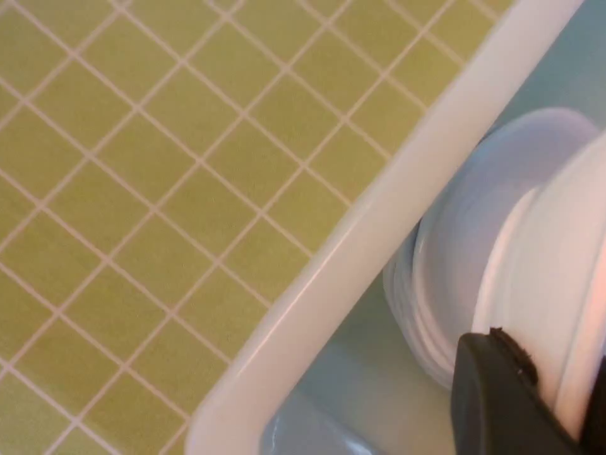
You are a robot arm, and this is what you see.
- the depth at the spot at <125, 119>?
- 331 mm, roughly.
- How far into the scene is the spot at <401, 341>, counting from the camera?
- That's 339 mm.
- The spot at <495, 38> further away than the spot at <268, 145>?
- no
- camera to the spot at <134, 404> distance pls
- Around 316 mm.
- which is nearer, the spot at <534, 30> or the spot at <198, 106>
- Looks like the spot at <534, 30>.
